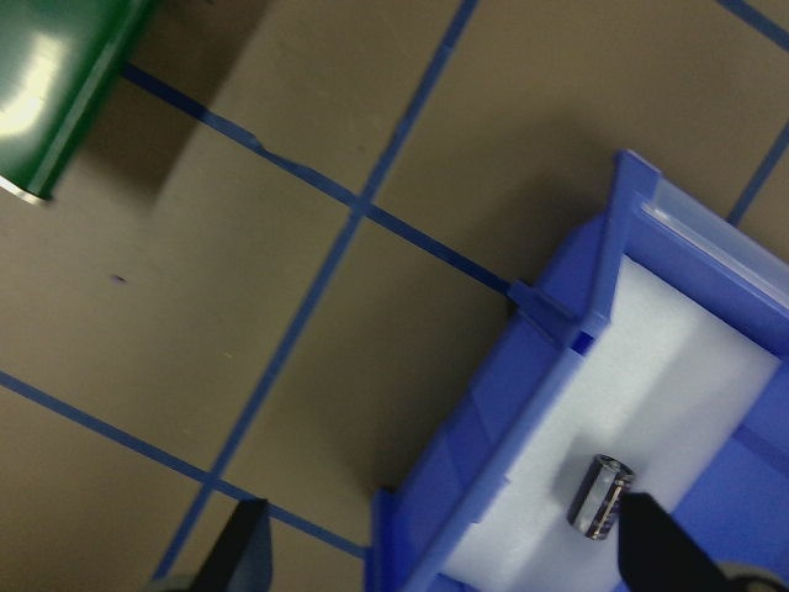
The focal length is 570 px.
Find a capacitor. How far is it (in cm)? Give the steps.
Pixel: (600, 497)
Edges: (583, 533), (618, 460)
Size in the image = √((618 - 583)² + (533 - 460)²) = 81 px
Actual size ≈ 5.8 cm
Distance = focal length · actual size / size in the image = 570 · 5.8 / 81 = 40.8 cm
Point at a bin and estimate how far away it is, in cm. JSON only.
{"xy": [487, 445], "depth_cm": 31.0}
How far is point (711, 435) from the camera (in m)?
0.411
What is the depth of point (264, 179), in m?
0.370
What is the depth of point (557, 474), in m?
0.413
